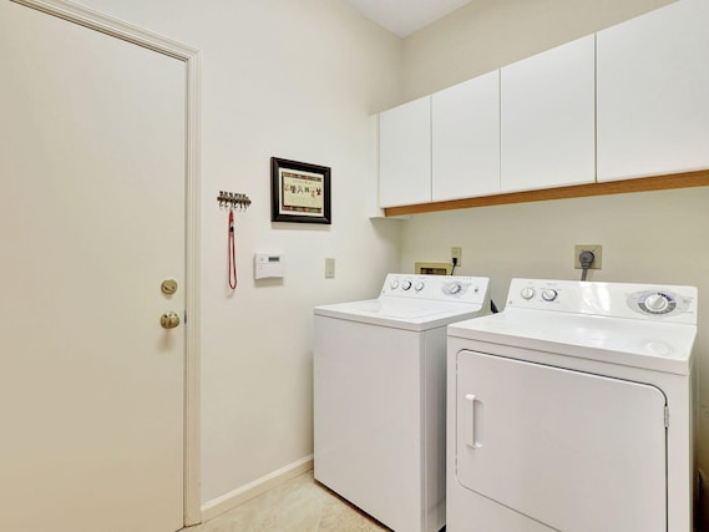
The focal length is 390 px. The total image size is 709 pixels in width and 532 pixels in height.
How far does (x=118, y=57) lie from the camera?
4.77 feet

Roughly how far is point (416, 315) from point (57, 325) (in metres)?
1.33

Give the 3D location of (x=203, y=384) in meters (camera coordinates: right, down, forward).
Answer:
(-0.65, 0.51, 1.69)

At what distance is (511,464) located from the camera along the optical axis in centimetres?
128

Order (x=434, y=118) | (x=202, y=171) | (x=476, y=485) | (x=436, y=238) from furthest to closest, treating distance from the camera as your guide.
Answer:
(x=436, y=238) > (x=434, y=118) > (x=202, y=171) > (x=476, y=485)

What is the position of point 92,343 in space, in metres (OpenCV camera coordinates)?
(-0.95, 0.28, 1.43)

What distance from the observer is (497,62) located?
2138mm

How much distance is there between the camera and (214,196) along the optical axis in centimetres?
172

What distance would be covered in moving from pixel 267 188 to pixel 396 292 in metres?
0.92

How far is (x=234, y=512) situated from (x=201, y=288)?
1025 millimetres

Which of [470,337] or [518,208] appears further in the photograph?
[518,208]

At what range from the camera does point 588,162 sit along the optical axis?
153 cm

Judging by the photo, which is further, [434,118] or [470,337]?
[434,118]

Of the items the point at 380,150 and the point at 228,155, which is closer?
the point at 228,155

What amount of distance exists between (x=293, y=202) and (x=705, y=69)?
1686 millimetres

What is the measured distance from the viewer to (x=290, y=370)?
2.02 meters

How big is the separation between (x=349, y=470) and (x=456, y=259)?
1.30 m

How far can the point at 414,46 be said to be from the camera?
2555 millimetres

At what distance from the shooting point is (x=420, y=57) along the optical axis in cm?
251

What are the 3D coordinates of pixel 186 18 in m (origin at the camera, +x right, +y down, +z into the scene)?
(-0.70, -1.03, 1.61)

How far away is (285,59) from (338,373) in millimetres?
1581

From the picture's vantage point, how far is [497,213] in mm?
2157

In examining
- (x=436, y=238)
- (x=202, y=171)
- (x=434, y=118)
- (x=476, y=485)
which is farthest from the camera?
(x=436, y=238)
